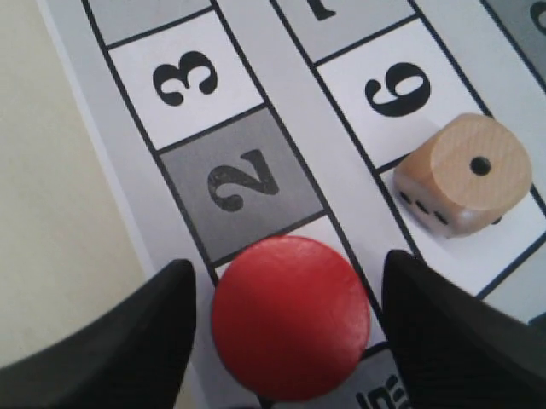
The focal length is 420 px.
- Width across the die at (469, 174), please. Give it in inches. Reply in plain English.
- A grasp on the die at (469, 174) requires a jaw opening of about 1.5 in.
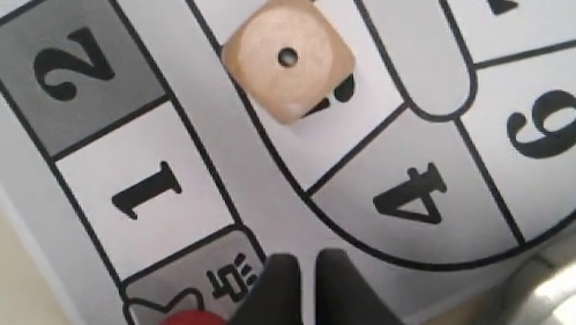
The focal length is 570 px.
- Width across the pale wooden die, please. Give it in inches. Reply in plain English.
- A grasp on the pale wooden die requires a jaw opening of about 1.1 in.
